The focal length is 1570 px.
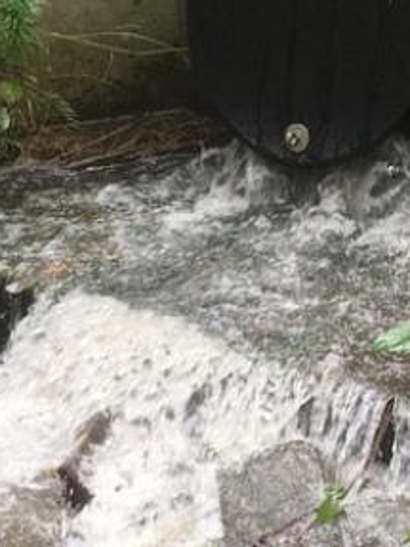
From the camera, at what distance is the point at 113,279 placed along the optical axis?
549 centimetres

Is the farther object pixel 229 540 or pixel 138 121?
pixel 138 121

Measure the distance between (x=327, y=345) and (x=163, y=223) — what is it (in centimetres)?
136

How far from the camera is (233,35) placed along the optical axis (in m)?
6.08

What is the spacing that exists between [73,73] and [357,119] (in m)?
1.55

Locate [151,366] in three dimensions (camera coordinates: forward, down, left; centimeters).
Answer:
(490, 29, 16)

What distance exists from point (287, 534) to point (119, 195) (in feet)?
8.01

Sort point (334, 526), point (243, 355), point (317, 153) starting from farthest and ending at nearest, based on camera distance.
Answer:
point (317, 153) > point (243, 355) > point (334, 526)

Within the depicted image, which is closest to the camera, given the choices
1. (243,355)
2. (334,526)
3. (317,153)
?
(334,526)

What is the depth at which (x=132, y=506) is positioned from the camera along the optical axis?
14.9ft

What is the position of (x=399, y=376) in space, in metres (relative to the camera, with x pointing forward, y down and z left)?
(4.49, 0.30, -0.56)

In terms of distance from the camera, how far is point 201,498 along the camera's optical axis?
4470mm

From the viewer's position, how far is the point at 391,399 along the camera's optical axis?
4314mm

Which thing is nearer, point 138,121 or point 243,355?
point 243,355

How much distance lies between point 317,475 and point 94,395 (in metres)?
0.98

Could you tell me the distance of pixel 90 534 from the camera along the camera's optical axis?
4519mm

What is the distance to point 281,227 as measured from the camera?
5.76 m

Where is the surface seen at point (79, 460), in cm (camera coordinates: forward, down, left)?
(472, 56, 37)

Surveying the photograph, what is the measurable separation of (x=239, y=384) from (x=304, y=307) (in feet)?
1.61

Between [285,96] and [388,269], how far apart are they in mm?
1022

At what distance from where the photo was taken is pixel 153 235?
5833mm

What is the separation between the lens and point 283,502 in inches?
165

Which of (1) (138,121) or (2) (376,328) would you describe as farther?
(1) (138,121)
